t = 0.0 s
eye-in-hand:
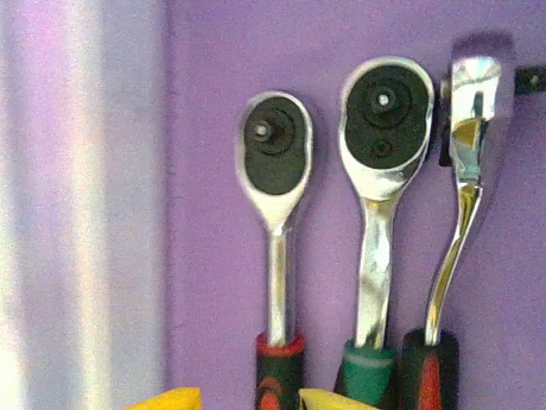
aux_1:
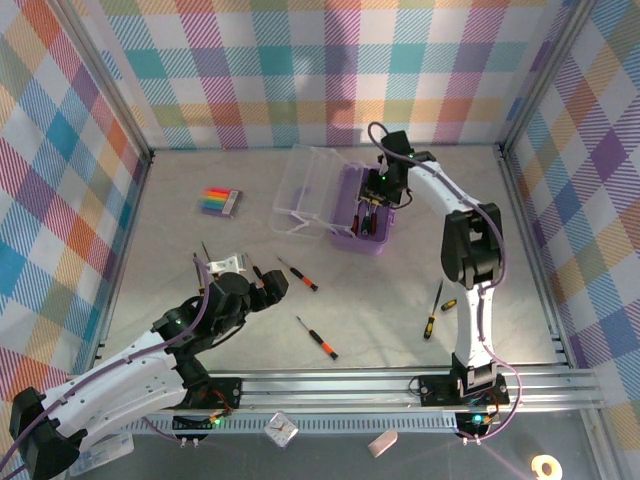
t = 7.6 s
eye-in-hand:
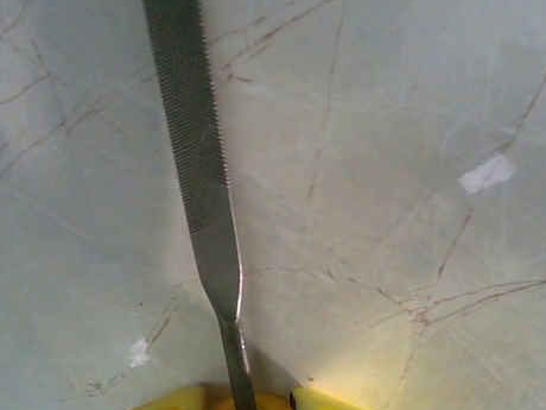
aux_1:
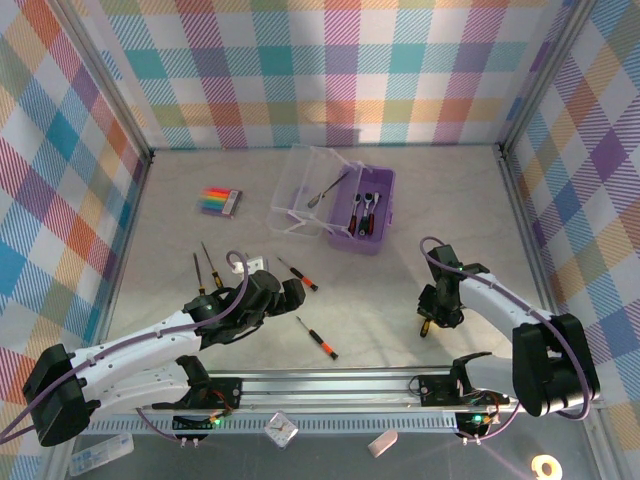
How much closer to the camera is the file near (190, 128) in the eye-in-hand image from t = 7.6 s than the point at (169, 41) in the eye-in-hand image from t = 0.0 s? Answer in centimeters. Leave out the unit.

11.0

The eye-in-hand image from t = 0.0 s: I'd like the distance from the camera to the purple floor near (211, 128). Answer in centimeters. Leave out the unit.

17.5

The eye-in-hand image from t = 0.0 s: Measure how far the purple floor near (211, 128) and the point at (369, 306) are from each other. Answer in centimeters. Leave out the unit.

8.5

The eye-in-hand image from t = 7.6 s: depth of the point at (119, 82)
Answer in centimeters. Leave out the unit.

6.7

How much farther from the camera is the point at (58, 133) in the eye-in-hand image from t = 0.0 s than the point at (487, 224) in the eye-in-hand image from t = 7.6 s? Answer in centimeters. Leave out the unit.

13.4

